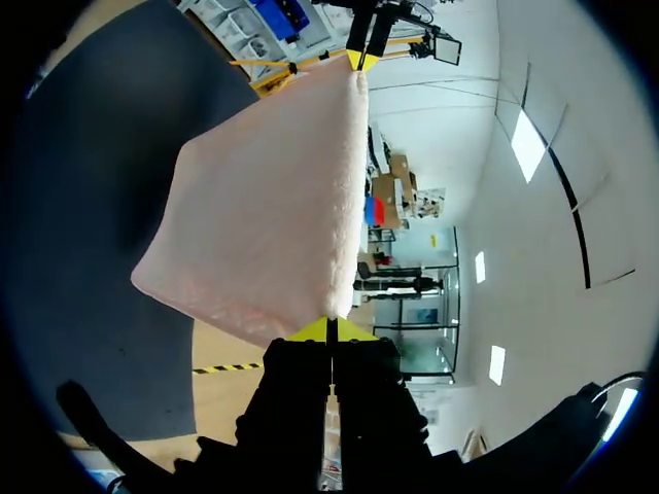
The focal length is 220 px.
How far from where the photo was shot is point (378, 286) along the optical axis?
284.7 cm

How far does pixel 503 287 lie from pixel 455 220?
7.538ft

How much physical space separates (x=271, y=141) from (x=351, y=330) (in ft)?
0.559

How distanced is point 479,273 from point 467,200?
4.647 ft

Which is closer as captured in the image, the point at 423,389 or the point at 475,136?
the point at 475,136

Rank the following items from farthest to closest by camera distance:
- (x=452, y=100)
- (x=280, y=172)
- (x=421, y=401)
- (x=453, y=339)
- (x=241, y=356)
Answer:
1. (x=453, y=339)
2. (x=421, y=401)
3. (x=452, y=100)
4. (x=241, y=356)
5. (x=280, y=172)

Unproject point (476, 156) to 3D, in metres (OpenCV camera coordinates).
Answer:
(2.121, -1.319, 2.548)

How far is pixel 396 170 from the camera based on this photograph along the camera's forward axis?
2811mm

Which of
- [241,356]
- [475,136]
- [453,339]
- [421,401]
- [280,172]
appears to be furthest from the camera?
[453,339]

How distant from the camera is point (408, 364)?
13.447 ft

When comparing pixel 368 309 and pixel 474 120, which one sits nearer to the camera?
pixel 474 120

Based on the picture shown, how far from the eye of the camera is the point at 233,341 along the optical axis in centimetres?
133.6

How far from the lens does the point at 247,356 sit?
1438 millimetres

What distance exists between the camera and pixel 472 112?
1877 mm

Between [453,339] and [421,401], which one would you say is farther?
[453,339]

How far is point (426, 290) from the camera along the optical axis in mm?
2597

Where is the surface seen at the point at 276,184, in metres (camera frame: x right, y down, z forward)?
(-0.047, -0.049, 0.168)

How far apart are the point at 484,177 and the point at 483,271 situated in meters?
1.644

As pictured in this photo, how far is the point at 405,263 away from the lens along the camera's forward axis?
4.998 m

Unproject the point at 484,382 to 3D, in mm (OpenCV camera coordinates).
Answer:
(2359, 2162, 2278)

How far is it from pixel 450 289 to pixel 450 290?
2.7 centimetres

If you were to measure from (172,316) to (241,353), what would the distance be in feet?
4.069

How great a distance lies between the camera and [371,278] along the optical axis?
296.1 centimetres
